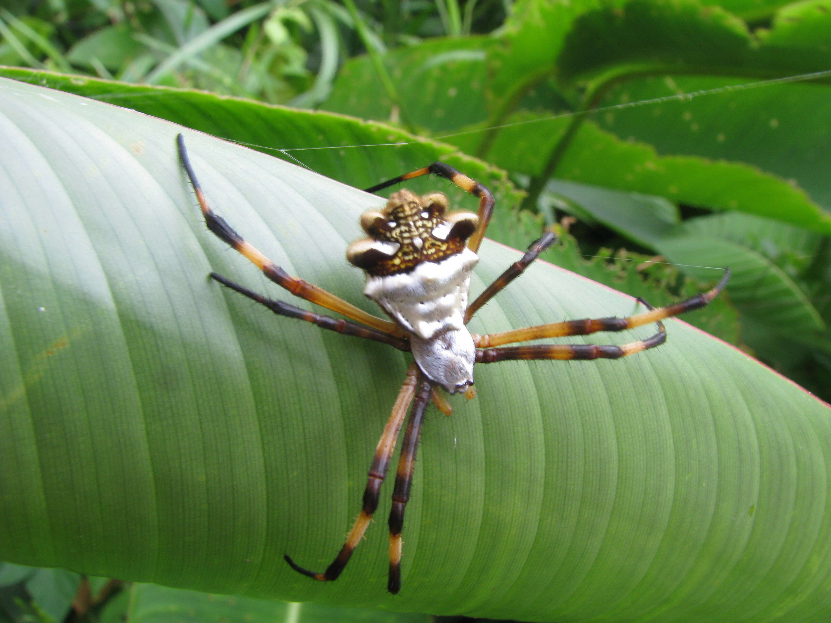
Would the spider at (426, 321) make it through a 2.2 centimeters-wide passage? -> nope
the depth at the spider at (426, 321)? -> 2.8 inches
